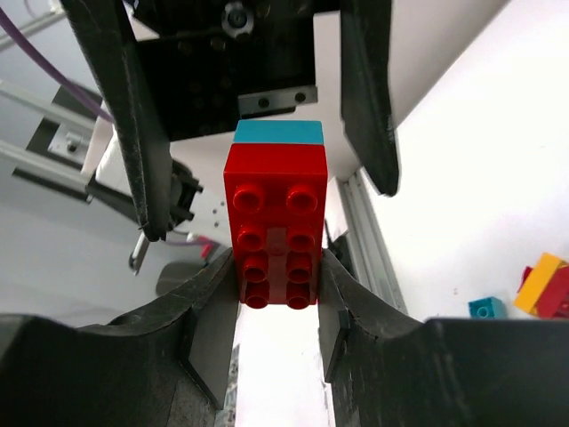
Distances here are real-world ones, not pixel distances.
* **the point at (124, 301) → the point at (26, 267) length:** 70.7 cm
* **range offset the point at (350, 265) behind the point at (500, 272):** 25.5 cm
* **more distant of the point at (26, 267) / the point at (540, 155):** The point at (26, 267)
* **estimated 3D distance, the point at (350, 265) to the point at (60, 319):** 260.2 cm
